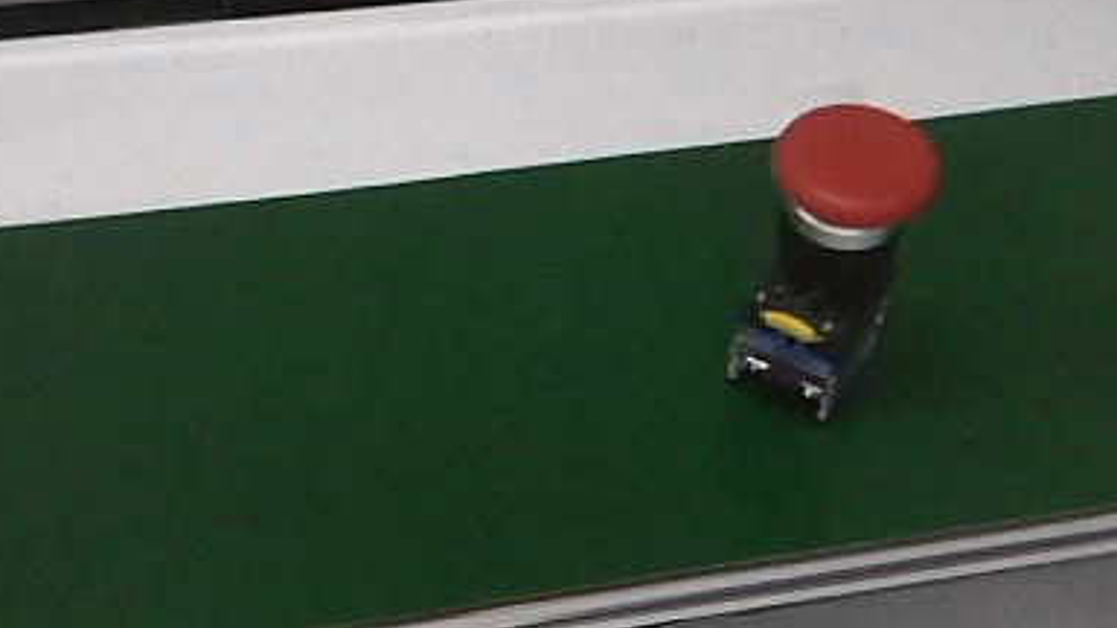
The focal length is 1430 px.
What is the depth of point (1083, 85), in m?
0.572
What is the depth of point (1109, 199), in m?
0.436
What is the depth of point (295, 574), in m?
0.352
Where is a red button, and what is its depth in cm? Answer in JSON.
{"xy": [859, 164], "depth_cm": 33.3}
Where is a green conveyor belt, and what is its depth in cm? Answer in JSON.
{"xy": [77, 446], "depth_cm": 37.1}
